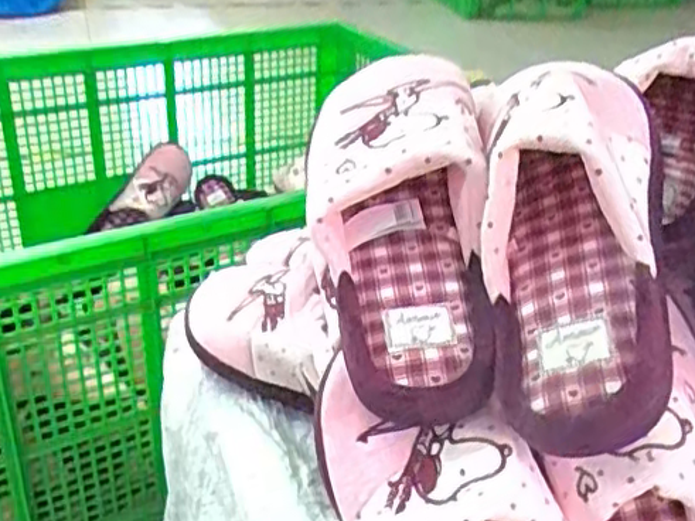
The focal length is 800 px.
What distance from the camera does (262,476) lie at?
50.6 cm

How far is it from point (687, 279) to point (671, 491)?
0.140m

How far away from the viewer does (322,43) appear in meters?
1.534

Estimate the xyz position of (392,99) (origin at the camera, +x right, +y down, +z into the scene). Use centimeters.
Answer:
(2.6, -9.4, 46.5)

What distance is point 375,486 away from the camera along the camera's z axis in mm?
385

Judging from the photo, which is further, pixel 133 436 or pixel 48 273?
pixel 133 436

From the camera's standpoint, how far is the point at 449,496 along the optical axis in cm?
35.9

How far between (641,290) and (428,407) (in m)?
0.111

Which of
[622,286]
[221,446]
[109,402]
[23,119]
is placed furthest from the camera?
[23,119]

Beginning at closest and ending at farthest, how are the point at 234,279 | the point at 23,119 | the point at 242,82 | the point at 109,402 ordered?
the point at 234,279 → the point at 109,402 → the point at 23,119 → the point at 242,82

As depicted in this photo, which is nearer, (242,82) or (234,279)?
(234,279)

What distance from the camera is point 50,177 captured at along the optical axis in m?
1.416

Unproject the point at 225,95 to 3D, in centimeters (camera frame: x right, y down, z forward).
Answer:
(-24.0, -32.5, 157.5)

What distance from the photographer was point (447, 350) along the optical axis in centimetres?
39.0

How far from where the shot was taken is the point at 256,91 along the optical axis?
158.0cm

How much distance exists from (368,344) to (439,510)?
0.281 ft

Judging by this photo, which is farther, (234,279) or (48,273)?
(48,273)

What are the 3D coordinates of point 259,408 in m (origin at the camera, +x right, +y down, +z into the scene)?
(-0.062, 0.105, 0.568)

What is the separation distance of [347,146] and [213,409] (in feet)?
0.803

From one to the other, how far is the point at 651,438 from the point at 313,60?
1.311 m

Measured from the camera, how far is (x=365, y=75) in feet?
1.638

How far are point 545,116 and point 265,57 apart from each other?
3.837 ft

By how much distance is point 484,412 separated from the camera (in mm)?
379
